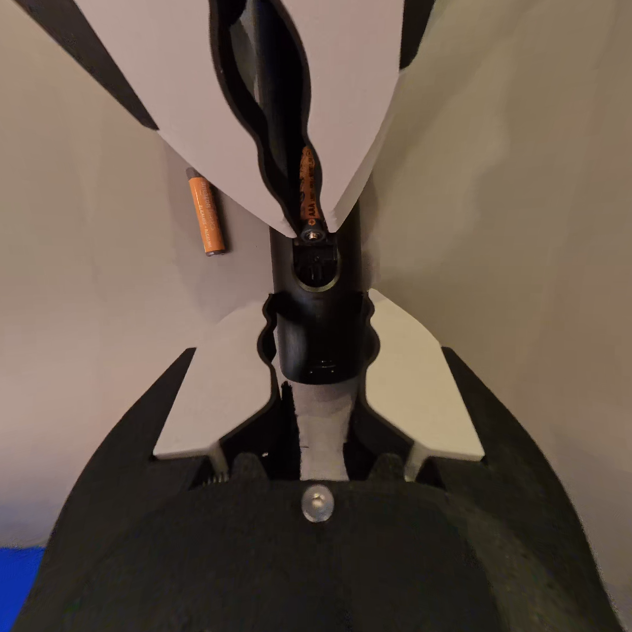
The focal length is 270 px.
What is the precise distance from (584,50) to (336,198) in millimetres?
140

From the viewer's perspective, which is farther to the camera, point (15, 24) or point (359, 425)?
point (15, 24)

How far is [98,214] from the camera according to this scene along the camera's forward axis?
0.152 metres

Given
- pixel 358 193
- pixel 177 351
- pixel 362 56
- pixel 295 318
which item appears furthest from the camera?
pixel 177 351

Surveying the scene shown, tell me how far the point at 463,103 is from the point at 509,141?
28 mm

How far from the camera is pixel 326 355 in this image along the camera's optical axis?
5.00 inches

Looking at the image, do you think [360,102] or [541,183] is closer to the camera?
[360,102]

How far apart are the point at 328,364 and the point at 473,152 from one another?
0.124 meters

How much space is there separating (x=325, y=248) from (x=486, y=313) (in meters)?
0.094

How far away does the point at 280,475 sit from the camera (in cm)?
16.9

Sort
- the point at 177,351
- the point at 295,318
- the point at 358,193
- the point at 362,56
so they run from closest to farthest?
the point at 362,56 → the point at 358,193 → the point at 295,318 → the point at 177,351

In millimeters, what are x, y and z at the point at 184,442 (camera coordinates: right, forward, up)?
(-31, 63, -29)

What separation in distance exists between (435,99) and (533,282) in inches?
4.03

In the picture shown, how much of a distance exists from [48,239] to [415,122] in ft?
0.688

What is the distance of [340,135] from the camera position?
7.4 centimetres

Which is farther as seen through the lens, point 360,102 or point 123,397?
point 123,397

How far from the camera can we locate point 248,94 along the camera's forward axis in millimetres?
78

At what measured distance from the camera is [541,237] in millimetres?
135

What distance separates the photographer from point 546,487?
54 millimetres

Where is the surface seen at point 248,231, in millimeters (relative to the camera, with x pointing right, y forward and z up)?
(-36, 147, 45)

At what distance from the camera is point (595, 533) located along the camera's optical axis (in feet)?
0.524

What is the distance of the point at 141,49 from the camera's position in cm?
5.9

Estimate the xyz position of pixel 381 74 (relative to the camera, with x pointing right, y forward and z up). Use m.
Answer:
(0.015, 0.064, 0.057)
